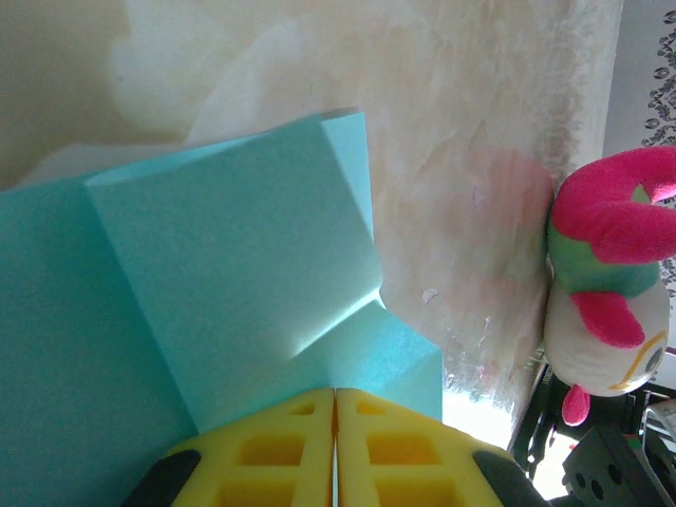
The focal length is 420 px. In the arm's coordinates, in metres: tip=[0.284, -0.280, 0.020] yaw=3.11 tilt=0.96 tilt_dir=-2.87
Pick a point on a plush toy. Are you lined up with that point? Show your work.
Plush toy: at (606, 324)
Spot straight below the gripper: (308, 398)
Offset right in the picture ≈ 0.251 m
Offset up in the picture ≈ -0.046 m (measured in the arm's xy plane; from this camera angle, the point appears above the landing spot)
Picture right, in the arm's axes = (cos(yaw), sin(yaw)) = (cos(3.11), sin(3.11)) = (-1.000, 0.032)
Picture up, in the arm's axes = (-sin(yaw), cos(yaw)) = (-0.032, -1.000)
Move = offset right × picture right + offset up × picture up = 0.251 × (-1.000, 0.032) + (-0.046) × (-0.032, -1.000) = (-0.250, 0.054) m
New position = tip + move = (0.284, -0.280) + (-0.250, 0.054) = (0.034, -0.226) m
Length of the move = √((-0.250)² + 0.054²) = 0.256 m
Lined up (within 0.02 m)? 0.256 ≥ 0.02, so no
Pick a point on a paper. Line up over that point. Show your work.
Paper: at (186, 289)
Spot straight below the gripper: (308, 398)
Offset right in the picture ≈ -0.032 m
Offset up in the picture ≈ 0.035 m
Picture right, in the arm's axes = (cos(yaw), sin(yaw)) = (cos(3.11), sin(3.11)) = (-1.000, 0.032)
Picture up, in the arm's axes = (-sin(yaw), cos(yaw)) = (-0.032, -1.000)
Move = offset right × picture right + offset up × picture up = -0.032 × (-1.000, 0.032) + 0.035 × (-0.032, -1.000) = (0.031, -0.036) m
New position = tip + move = (0.284, -0.280) + (0.031, -0.036) = (0.315, -0.316) m
Length of the move = √(0.031² + (-0.036)²) = 0.048 m
Lined up before the move (within 0.02 m)? 0.048 ≥ 0.02, so no
